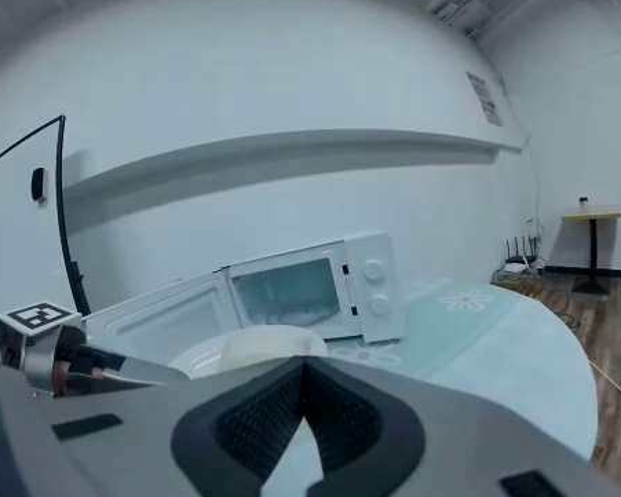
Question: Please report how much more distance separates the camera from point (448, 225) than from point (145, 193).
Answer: 58.7 cm

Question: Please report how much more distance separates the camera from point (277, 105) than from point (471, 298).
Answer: 29.2 cm

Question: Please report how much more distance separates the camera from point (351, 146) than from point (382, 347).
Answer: 68.0 cm

